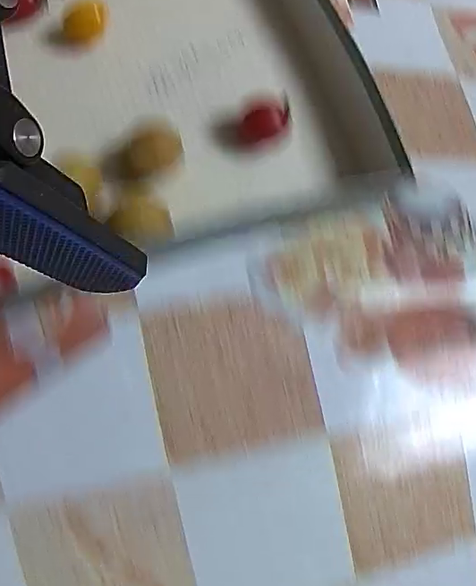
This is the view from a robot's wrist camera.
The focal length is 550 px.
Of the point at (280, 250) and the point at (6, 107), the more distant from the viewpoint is the point at (280, 250).
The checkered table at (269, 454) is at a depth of 0.214 metres.
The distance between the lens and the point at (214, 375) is 0.219 metres.
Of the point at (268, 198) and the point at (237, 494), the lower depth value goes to the point at (237, 494).
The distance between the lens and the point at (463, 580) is 0.214 metres.
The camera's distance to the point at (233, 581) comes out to 0.195 metres.
